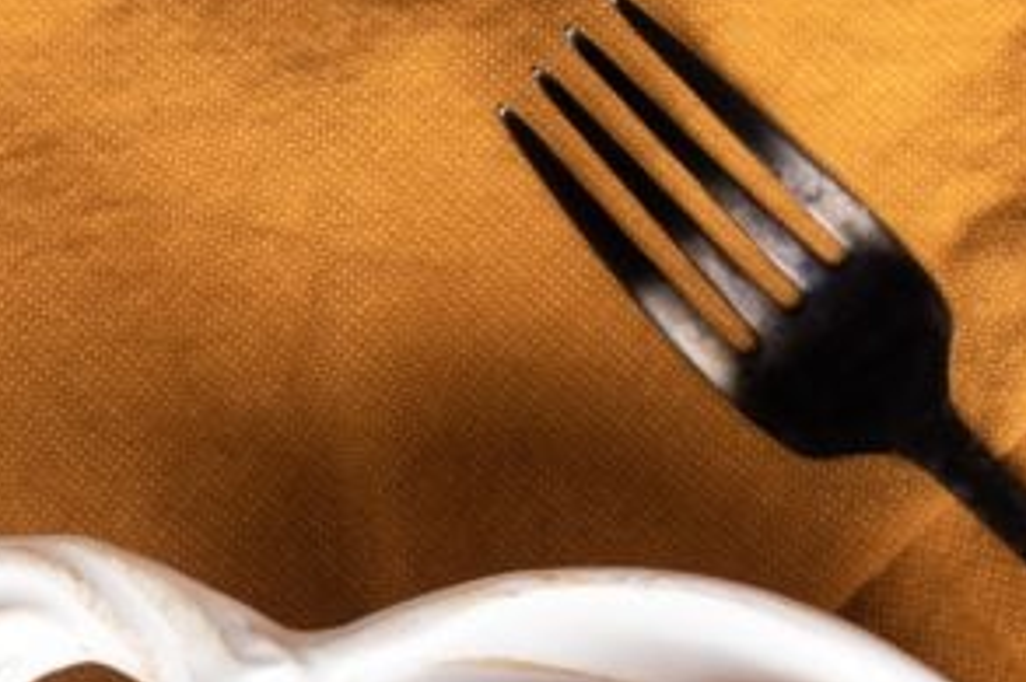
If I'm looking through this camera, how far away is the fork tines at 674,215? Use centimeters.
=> 65.6 centimeters.
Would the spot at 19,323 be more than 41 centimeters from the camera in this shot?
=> Yes.
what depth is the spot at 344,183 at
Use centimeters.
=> 66.5 centimeters.
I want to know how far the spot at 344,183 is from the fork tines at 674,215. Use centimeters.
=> 4.0 centimeters.
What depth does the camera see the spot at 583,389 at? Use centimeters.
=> 66.4 centimeters.
